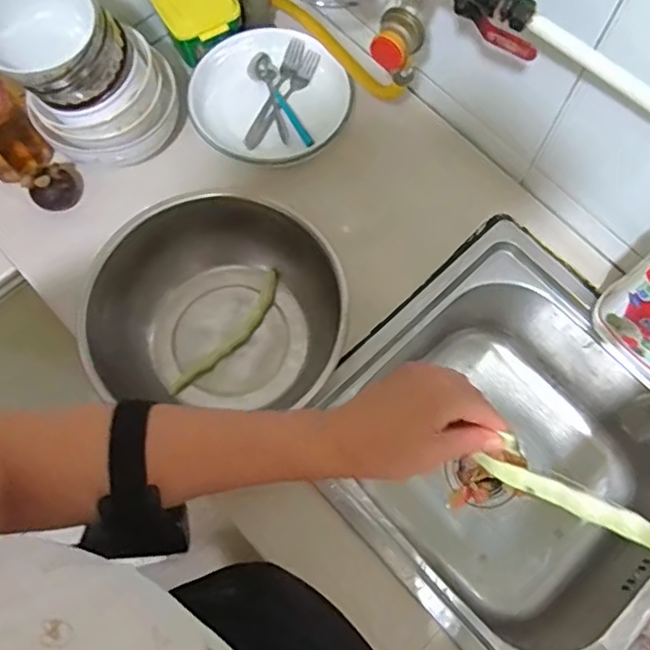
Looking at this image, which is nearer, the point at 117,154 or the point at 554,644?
the point at 554,644

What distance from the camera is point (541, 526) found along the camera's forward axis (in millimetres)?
838

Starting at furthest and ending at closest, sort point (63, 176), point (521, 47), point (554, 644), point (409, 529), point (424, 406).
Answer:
1. point (409, 529)
2. point (63, 176)
3. point (554, 644)
4. point (521, 47)
5. point (424, 406)

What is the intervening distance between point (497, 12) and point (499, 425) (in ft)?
1.184

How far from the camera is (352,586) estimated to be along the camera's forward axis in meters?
0.654

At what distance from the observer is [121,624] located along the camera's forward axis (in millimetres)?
289

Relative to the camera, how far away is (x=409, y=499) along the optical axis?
0.842 m

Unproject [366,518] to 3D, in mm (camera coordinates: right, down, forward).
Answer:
(46, 211, 667)

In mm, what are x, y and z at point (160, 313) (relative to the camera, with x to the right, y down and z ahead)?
(-192, -14, 729)

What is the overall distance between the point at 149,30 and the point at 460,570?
0.834m

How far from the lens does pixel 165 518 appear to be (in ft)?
1.412

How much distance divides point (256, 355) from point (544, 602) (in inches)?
19.17

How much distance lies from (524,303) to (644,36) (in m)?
0.337

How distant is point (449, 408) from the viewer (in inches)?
16.14

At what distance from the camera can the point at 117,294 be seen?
0.696 metres

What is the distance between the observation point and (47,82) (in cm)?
63.9

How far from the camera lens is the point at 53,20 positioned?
682mm

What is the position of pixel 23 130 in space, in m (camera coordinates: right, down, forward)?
(-0.375, -0.243, 0.777)

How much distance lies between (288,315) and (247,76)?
1.114 feet

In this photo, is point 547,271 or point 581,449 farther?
point 581,449

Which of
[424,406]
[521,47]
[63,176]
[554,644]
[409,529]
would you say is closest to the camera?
[424,406]

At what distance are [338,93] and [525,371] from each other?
0.474 meters

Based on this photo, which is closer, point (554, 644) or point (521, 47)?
point (521, 47)
